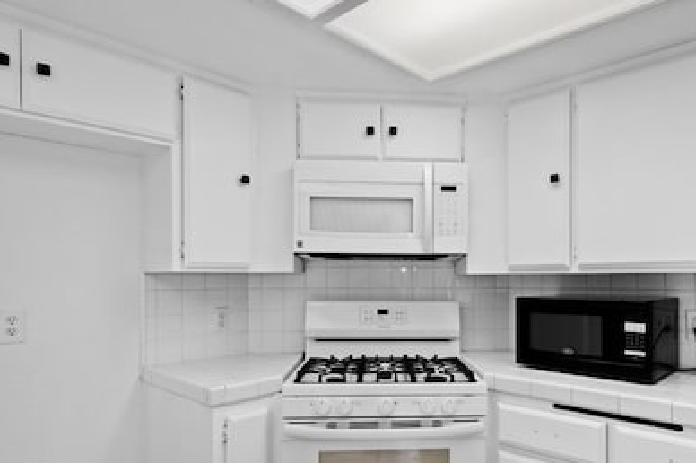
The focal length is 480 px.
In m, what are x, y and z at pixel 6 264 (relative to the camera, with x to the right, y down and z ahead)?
(-1.25, 0.14, 1.97)

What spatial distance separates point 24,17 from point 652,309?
239 cm

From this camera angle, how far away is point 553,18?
67.5 inches

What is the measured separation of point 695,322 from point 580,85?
1.13m

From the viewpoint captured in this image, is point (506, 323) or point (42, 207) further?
point (506, 323)

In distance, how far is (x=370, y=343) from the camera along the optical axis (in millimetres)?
2394

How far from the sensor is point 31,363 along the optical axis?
2.00 m

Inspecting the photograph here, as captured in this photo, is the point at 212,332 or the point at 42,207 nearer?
the point at 42,207

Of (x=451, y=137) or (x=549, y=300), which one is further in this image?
(x=451, y=137)

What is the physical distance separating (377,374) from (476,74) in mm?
1338

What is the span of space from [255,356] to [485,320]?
122cm

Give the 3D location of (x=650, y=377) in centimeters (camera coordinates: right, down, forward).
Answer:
(111, 53, 158)

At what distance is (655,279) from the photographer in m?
2.00

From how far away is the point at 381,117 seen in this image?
2313 mm

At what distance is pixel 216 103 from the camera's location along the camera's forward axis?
2242 millimetres

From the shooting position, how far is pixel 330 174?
223 centimetres

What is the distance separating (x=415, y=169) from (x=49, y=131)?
1435 millimetres

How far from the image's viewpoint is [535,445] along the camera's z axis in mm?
1665

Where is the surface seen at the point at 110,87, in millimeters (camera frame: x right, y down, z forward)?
(-865, -529, 1974)

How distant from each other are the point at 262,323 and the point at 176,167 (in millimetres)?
916

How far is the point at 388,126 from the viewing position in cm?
230
